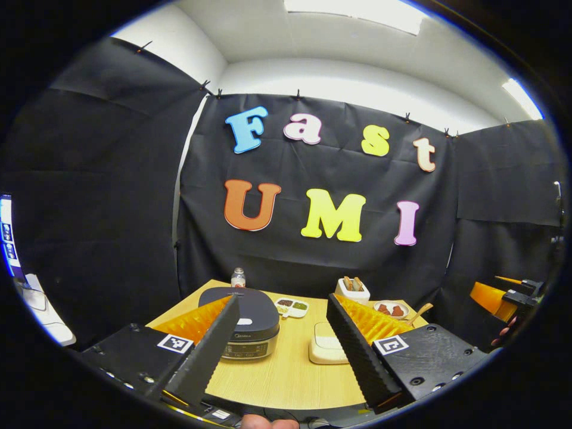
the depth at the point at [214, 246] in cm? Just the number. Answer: 100.9
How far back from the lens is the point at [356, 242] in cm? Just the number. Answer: 98.8
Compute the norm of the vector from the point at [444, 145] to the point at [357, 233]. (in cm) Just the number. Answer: 98.2
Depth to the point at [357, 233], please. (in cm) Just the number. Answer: 98.8
